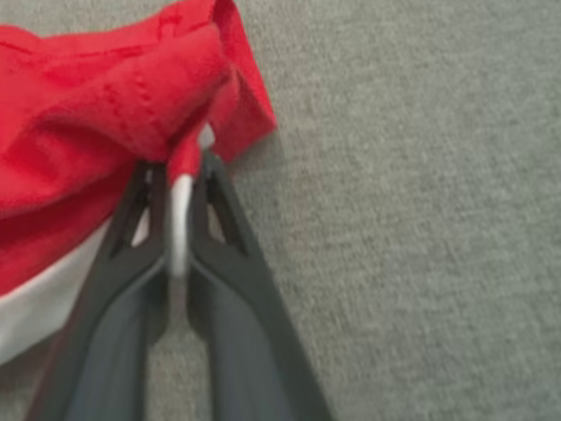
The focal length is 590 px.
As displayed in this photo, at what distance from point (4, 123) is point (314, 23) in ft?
0.318

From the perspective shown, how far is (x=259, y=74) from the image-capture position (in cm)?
16.3

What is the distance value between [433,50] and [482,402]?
0.092 meters

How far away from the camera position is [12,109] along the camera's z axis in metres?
0.131

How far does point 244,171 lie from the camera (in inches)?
5.85

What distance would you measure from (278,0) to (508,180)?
3.41 inches

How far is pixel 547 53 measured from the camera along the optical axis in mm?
166

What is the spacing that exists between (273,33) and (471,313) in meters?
0.094

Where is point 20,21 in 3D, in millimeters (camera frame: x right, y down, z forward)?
(-90, -65, 186)

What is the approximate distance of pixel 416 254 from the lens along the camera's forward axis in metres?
0.137

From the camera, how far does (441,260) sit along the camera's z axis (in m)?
0.137

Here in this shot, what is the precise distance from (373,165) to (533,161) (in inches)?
1.39

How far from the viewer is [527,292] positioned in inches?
5.24

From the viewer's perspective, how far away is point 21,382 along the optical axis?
0.404ft

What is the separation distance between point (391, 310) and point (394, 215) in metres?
0.022

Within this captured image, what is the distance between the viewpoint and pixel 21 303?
109mm

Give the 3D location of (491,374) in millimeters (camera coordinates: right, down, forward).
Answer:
(39, 30, 126)

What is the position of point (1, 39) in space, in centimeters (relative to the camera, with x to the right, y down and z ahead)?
(-8.0, -4.9, 15.5)
